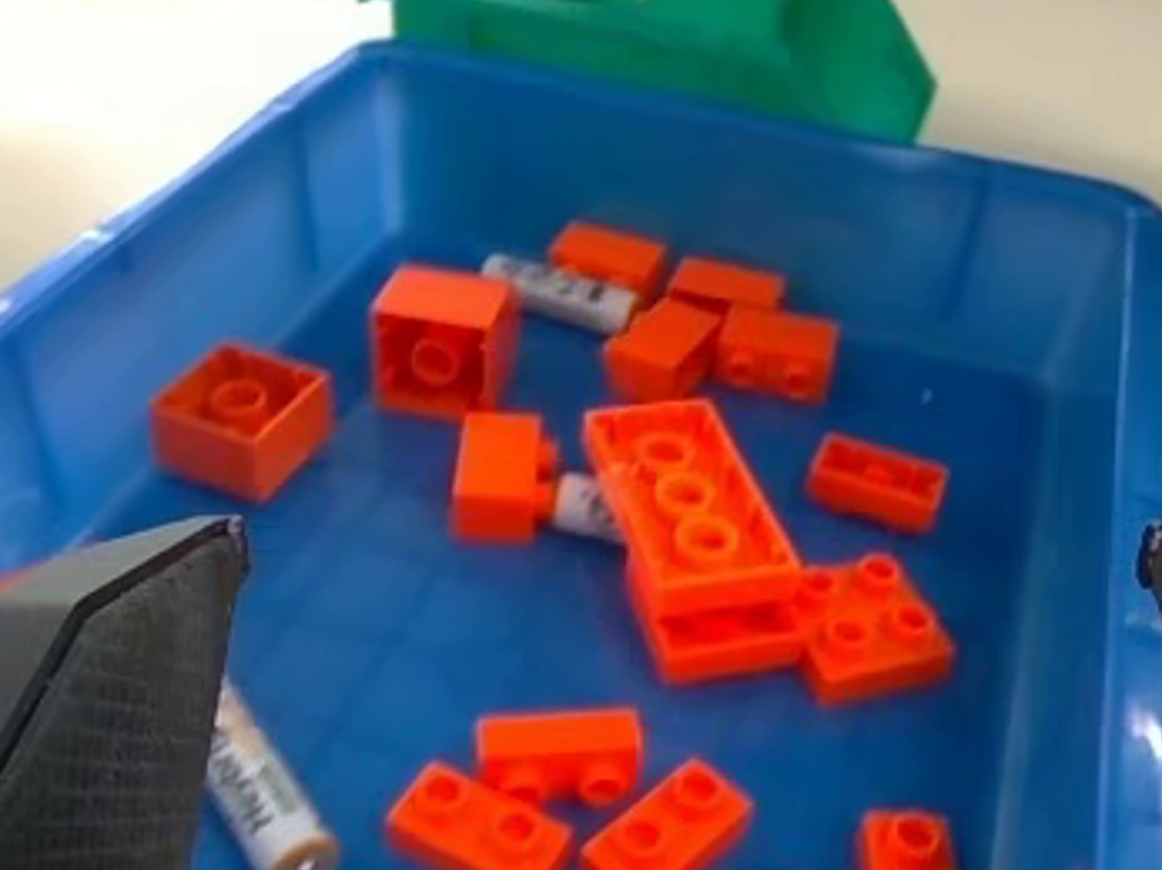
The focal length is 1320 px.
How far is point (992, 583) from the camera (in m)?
0.300
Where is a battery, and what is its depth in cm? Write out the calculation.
Location: (252, 791)
Endpoints: (222, 817), (290, 772)
Apparent size = √((290 − 222)² + (817 − 772)²) = 82 px
Real size ≈ 1.4 cm
Distance from the camera = focal length × real size / apparent size = 1320 × 1.4 / 82 = 22.5 cm
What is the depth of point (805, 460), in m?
0.332
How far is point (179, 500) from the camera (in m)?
0.300
